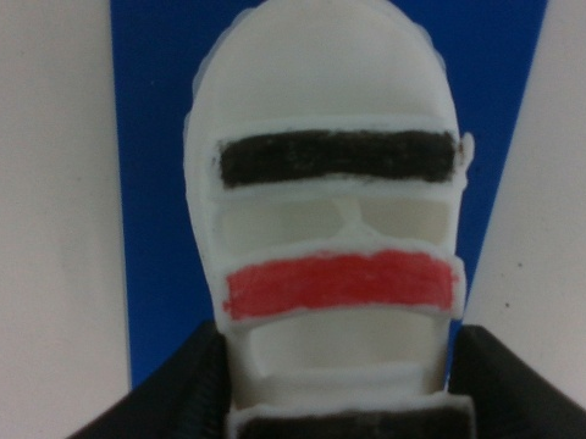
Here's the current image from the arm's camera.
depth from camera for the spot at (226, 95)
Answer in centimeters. ~11.4 cm
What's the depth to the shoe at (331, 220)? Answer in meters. ~0.106 m
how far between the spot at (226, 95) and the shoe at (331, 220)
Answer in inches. ~1.3 in
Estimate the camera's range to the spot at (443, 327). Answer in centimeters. ~11.0 cm
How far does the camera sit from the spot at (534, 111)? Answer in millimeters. ~148 mm
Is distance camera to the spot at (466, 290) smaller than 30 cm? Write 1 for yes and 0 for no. 1
